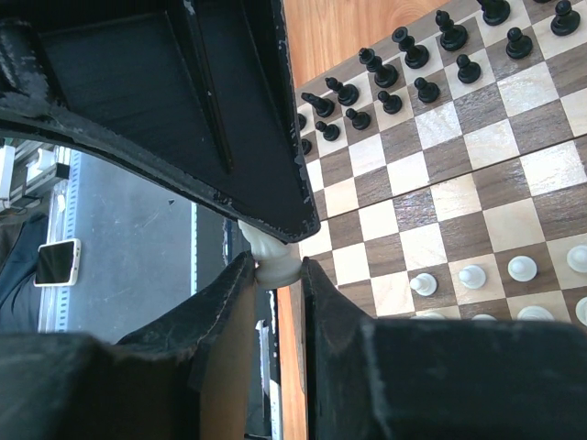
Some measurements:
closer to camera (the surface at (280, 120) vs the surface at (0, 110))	The surface at (0, 110)
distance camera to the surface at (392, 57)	33.3 centimetres
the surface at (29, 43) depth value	8.2 centimetres
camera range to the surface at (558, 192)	24.2 centimetres
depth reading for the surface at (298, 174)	12.4 centimetres
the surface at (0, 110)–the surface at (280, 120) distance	6.8 centimetres
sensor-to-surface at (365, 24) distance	38.8 centimetres
